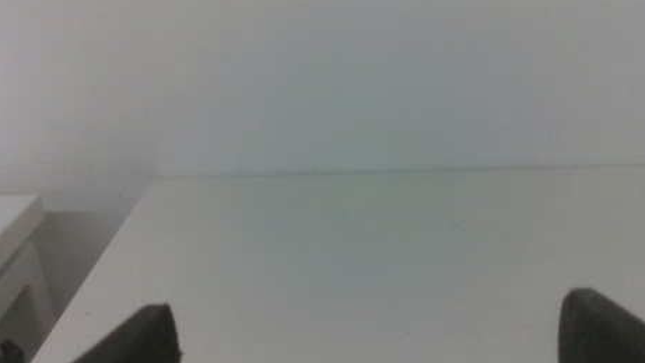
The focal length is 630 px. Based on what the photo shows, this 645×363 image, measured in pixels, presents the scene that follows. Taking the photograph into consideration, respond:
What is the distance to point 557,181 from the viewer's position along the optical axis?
615 millimetres

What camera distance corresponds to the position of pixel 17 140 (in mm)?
665

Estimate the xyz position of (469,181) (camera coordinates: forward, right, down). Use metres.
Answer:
(0.628, 0.147, 0.000)

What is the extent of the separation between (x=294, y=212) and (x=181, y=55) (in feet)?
0.610

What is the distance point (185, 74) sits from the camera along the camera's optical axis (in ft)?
2.044

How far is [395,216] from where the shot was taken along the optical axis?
0.572 m

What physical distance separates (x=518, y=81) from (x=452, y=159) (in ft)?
0.327

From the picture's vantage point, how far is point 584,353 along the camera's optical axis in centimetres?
10.5

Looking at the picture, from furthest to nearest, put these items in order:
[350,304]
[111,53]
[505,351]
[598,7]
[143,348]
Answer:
[111,53]
[598,7]
[350,304]
[505,351]
[143,348]

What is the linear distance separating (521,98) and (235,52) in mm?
280

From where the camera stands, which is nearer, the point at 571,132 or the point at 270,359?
the point at 270,359

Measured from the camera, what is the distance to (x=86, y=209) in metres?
0.694

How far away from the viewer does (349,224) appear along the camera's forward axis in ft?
1.852

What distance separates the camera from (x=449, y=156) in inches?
25.28

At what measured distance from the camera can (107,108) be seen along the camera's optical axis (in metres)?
0.643

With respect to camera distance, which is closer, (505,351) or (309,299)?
(505,351)

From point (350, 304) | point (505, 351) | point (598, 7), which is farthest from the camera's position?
point (598, 7)

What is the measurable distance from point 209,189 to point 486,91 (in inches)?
11.56

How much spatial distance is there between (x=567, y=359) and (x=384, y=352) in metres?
0.304

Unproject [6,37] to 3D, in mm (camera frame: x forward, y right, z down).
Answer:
(618, -299, -137)

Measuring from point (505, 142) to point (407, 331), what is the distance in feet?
0.924

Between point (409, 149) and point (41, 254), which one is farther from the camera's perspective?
point (41, 254)

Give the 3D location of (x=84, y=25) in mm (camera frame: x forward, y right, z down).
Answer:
(609, -222, -146)
